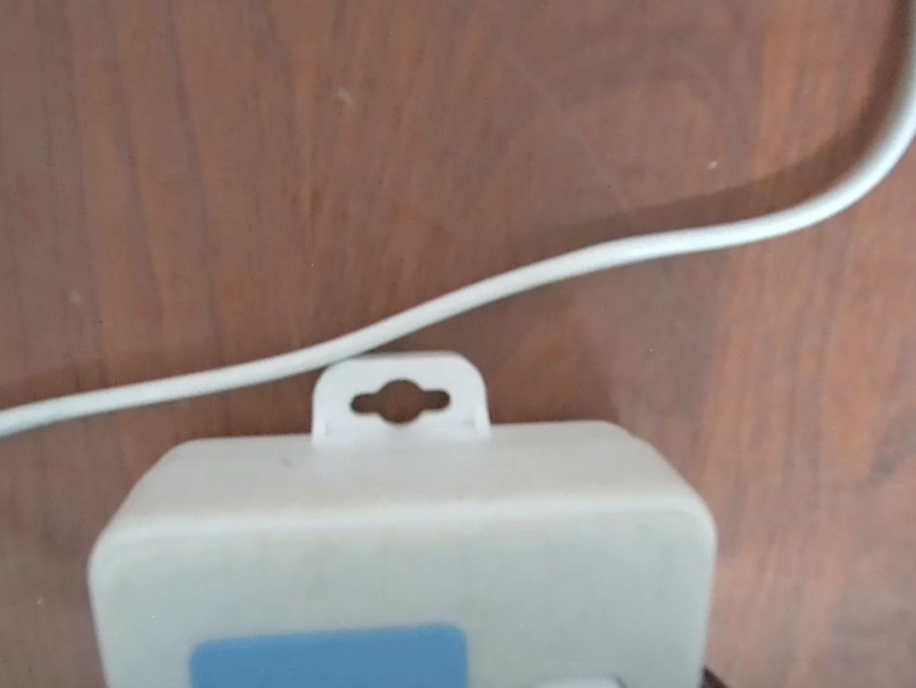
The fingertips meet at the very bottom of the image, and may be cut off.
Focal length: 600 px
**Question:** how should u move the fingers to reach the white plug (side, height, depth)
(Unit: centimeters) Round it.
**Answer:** Left: 0 centimetres, up: 3 centimetres, back: 2 centimetres

